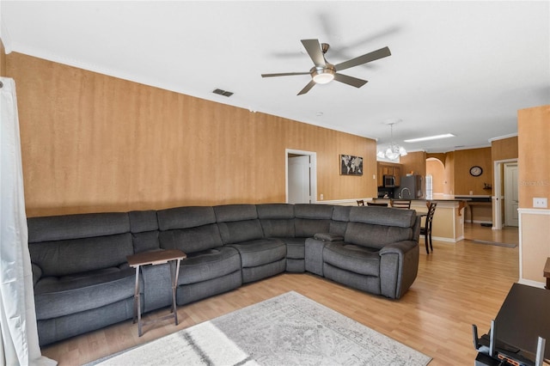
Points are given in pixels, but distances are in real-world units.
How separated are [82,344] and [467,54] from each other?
4.77 meters

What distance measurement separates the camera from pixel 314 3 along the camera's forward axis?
1.98 m

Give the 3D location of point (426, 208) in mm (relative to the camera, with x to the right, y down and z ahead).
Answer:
(3656, 611, 5934)

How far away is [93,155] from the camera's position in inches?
120

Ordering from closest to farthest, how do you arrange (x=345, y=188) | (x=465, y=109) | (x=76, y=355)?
(x=76, y=355), (x=465, y=109), (x=345, y=188)

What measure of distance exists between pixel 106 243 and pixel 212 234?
4.09ft

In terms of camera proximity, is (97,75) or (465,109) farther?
(465,109)

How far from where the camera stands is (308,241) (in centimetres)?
376

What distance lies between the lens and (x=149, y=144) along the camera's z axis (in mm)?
3490

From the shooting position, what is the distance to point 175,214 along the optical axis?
3309 mm

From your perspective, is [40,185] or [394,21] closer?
[394,21]

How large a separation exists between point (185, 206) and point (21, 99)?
7.04 feet

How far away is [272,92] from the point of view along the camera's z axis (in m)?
3.97

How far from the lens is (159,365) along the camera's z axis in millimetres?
1829

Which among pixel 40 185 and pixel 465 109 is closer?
pixel 40 185

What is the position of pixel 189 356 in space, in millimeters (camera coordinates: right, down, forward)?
(-672, 1361, 1936)

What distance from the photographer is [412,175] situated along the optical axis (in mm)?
9062

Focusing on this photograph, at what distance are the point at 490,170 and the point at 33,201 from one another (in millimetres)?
11889

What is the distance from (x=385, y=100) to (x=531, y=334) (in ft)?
12.6

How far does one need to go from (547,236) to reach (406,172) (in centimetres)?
685

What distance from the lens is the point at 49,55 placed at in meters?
2.77

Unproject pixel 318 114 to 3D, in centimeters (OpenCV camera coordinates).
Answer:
(92, -144, 519)

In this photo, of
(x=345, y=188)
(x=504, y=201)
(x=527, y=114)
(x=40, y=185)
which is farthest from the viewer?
(x=504, y=201)
